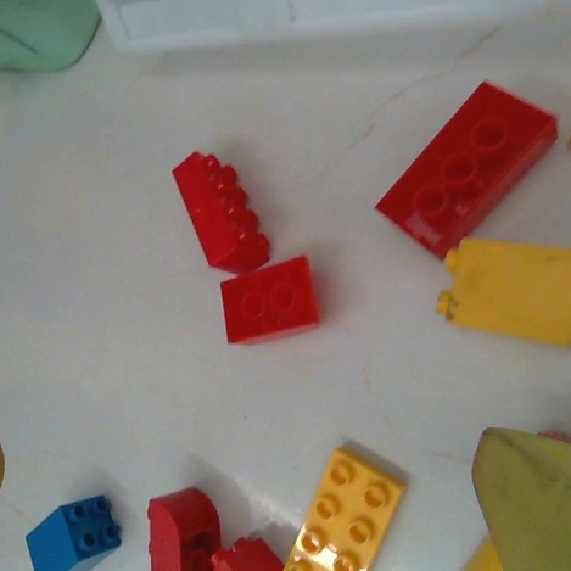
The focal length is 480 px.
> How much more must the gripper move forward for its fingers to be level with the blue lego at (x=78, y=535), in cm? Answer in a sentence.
Along where the gripper points, the separation between its tips and the blue lego at (x=78, y=535) is 10.1 cm.
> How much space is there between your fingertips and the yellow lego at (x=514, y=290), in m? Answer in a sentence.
From the fingertips, the distance to the yellow lego at (x=514, y=290) comes to 0.118 m.
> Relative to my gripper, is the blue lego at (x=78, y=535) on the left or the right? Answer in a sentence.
Aligning the TCP with the blue lego at (x=78, y=535) requires a shift to the left.
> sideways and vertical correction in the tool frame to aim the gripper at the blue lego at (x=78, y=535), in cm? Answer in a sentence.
The in-plane displacement from the gripper axis to the blue lego at (x=78, y=535) amounts to 8.7 cm left and 17.3 cm down.
